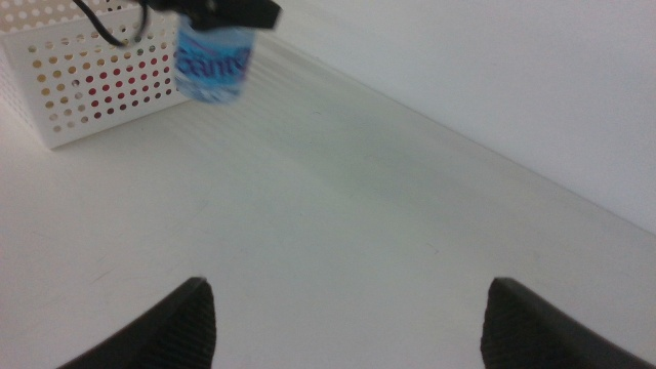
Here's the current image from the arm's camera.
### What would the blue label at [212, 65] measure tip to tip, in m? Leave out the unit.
0.058

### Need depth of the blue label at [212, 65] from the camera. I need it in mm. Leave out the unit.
381

